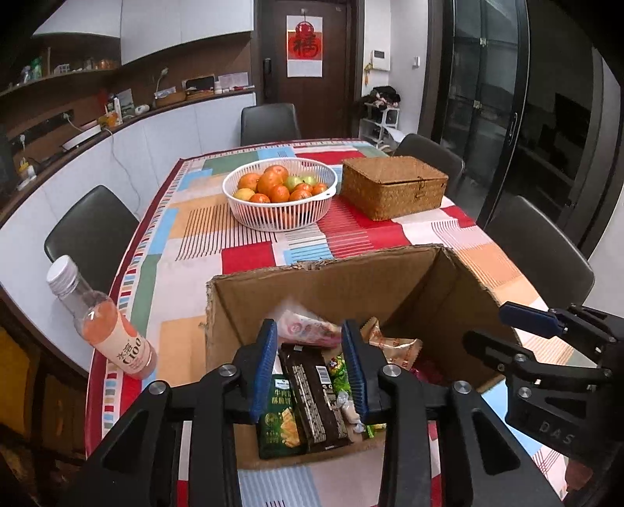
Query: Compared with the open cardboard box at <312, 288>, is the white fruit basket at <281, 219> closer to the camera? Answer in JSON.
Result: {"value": false}
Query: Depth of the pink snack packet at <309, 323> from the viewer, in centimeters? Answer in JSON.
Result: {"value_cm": 23.3}
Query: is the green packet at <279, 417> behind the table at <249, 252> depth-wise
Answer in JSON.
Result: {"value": false}
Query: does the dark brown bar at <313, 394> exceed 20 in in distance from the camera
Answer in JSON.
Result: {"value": false}
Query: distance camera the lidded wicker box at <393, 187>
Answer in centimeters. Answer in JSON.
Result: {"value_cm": 45.9}
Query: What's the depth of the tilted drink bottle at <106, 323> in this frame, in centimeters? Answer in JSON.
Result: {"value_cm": 18.8}
